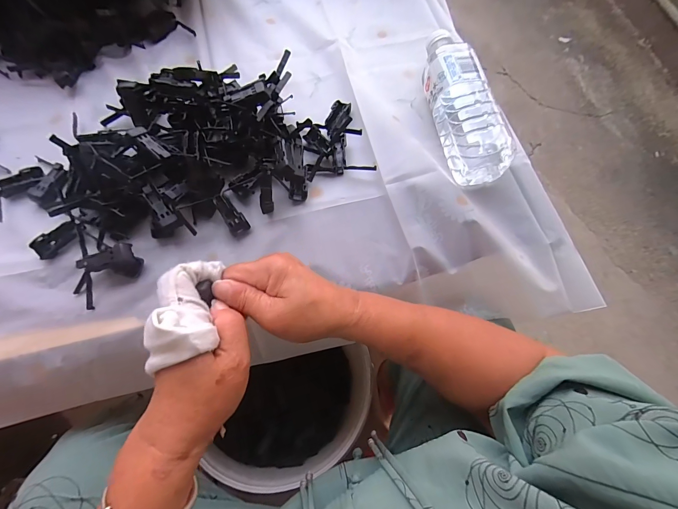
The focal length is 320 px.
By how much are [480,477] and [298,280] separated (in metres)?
0.180

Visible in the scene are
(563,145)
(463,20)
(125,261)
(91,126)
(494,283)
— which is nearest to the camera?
(125,261)

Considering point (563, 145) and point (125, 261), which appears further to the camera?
point (563, 145)

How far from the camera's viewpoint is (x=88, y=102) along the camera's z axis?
1.342 feet

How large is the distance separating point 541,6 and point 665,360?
1.413 meters

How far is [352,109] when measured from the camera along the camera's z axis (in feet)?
1.334

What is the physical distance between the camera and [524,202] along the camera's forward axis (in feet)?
1.198

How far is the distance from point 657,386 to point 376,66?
1.033 meters

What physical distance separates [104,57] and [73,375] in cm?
40.6

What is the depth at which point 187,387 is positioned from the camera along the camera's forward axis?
0.673 feet

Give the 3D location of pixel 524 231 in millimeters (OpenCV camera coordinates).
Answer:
(205, -26, 353)

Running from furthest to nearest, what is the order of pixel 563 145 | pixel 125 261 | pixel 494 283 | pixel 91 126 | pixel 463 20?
pixel 463 20 > pixel 563 145 > pixel 91 126 > pixel 494 283 > pixel 125 261

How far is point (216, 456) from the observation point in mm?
474

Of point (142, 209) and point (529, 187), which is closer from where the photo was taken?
point (142, 209)

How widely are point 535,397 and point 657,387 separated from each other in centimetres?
90.2

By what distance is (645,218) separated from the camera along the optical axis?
1001 mm

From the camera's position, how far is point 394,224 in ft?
1.156

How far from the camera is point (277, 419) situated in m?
0.511

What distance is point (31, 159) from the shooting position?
377 millimetres

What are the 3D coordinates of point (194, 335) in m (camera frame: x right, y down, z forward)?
(-0.092, 0.052, 0.203)

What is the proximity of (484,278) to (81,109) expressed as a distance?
0.528 meters

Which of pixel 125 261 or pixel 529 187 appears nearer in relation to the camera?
pixel 125 261

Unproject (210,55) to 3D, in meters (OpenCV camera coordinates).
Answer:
(-0.177, -0.273, 0.439)
